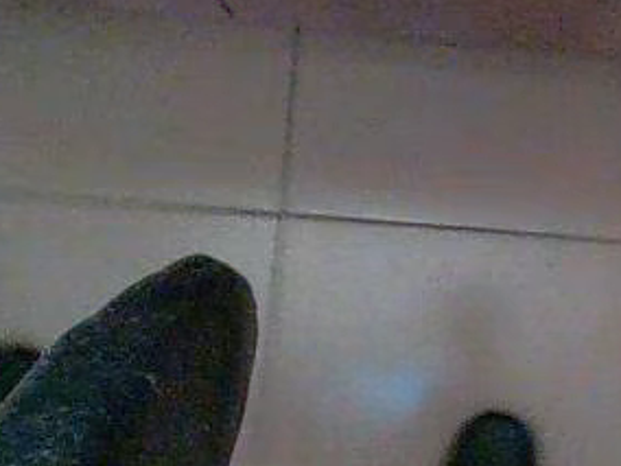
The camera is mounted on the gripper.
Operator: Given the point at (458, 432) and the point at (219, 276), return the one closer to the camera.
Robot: point at (219, 276)
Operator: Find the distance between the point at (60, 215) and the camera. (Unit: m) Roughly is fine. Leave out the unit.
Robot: 0.72
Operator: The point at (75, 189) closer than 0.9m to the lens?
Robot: Yep
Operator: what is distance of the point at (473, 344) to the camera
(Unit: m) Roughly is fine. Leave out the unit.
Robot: 0.66
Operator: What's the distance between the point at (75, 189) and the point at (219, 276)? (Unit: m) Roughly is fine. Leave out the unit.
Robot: 0.64
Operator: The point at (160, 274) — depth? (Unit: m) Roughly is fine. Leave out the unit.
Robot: 0.10
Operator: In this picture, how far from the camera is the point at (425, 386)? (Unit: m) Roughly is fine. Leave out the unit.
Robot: 0.66
